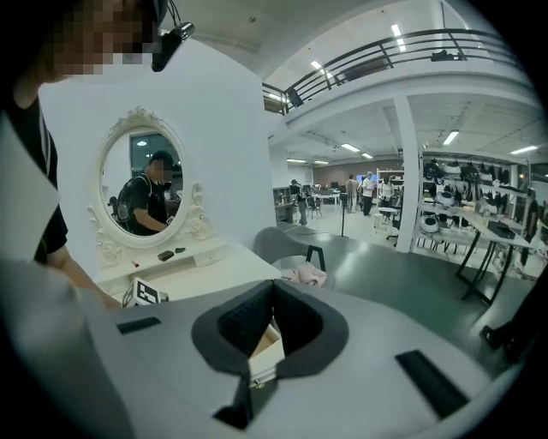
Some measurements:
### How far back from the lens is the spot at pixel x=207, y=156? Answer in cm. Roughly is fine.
~65 cm.

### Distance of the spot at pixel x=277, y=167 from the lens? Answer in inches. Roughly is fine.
~172 in.

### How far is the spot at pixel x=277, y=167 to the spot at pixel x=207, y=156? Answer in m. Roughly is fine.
~4.02 m.

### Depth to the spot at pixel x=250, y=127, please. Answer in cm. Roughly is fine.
~79 cm.

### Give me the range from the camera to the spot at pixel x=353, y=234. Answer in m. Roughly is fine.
~2.94 m.

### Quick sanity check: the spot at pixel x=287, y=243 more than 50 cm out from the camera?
Yes.

